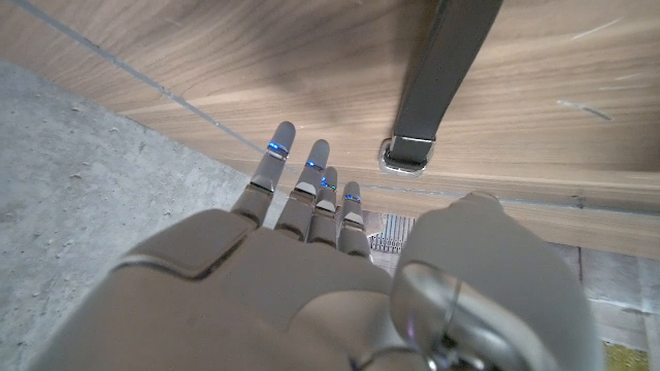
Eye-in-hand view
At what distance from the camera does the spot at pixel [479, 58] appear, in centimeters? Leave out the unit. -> 12.4
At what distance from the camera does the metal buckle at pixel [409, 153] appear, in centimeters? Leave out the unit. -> 22.3
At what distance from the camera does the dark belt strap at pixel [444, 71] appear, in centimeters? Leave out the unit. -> 13.3
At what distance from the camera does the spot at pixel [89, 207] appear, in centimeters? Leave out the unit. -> 38.0
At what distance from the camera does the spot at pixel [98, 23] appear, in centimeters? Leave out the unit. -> 17.9
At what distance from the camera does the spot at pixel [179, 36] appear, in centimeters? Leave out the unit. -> 17.0
